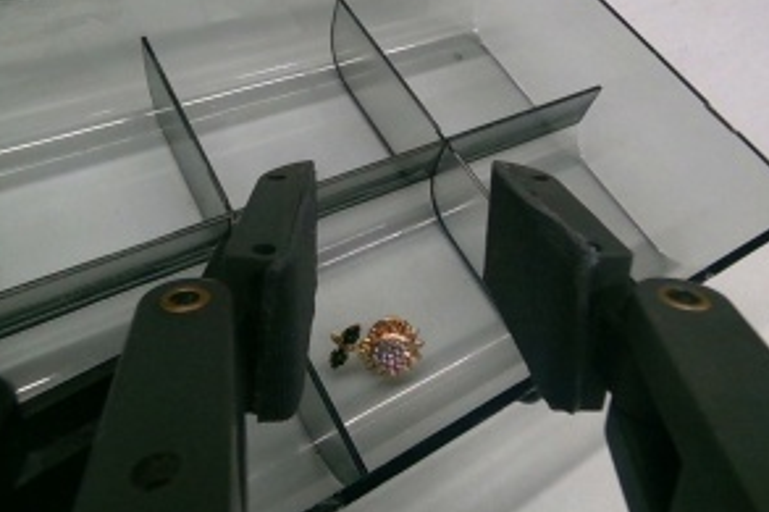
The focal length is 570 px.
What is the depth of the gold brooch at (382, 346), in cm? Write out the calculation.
Physical size: about 2.0 cm
Opposite edges: (337, 346), (421, 346)
Apparent size = 421 - 337 = 84 px
Distance from the camera = focal length * physical size / apparent size = 570 * 2.0 / 84 = 13.6 cm
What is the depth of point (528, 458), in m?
0.134
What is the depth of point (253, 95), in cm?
17.4
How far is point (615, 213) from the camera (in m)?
0.174
